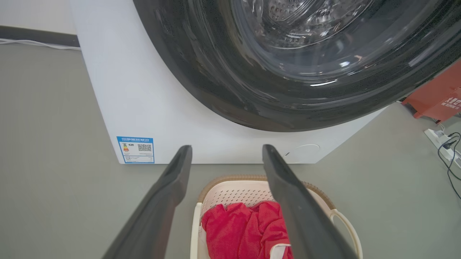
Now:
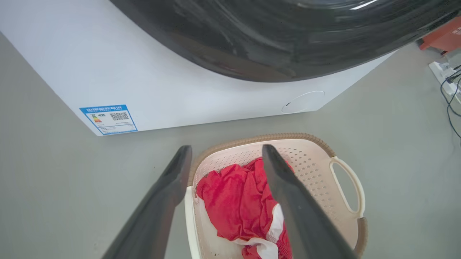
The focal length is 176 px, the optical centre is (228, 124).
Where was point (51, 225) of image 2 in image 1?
[57, 243]
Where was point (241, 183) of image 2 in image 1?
[244, 222]
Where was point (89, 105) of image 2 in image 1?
[125, 135]
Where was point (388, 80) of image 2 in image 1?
[384, 141]
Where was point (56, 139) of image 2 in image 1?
[82, 162]
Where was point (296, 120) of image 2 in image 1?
[296, 170]
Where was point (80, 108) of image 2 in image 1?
[117, 137]
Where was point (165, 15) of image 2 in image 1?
[203, 78]
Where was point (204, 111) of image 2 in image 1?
[214, 152]
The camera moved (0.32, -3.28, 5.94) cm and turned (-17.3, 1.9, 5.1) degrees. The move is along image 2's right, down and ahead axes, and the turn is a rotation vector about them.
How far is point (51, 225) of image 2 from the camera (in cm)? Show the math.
In image 1: (57, 243)
Lens distortion: too large to triangulate
Depth by eye ≈ 30.5 cm
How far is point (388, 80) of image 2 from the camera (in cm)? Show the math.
In image 1: (384, 141)
Lens distortion: too large to triangulate
Depth by eye ≈ 71.5 cm
